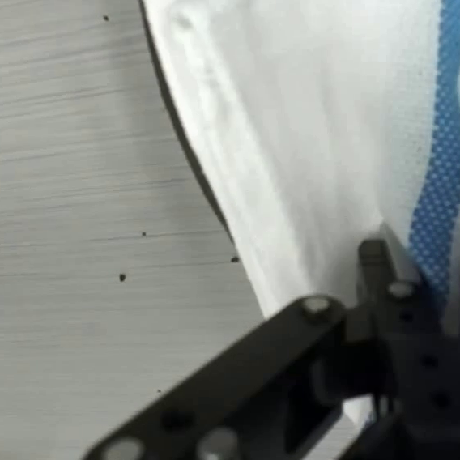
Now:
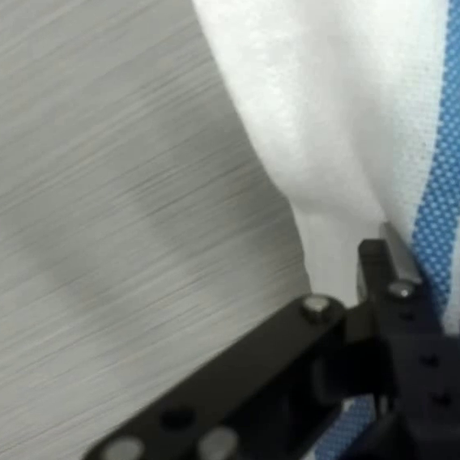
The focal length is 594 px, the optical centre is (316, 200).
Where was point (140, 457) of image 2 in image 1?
on the gripper
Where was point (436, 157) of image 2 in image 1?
moved
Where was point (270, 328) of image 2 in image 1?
on the gripper
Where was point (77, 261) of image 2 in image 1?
out of view
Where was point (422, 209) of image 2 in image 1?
moved
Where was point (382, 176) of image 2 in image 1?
moved
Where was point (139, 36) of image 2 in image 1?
out of view
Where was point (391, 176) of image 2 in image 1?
moved
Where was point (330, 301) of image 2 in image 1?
on the gripper
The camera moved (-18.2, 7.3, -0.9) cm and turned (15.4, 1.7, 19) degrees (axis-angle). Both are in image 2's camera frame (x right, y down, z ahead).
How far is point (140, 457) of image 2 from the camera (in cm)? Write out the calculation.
Same point in image 1: it moves with the camera, so can't triangulate
Depth: about 8.1 cm
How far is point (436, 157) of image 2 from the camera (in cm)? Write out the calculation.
Same point in image 1: it moved, so can't triangulate
Depth: about 14.6 cm
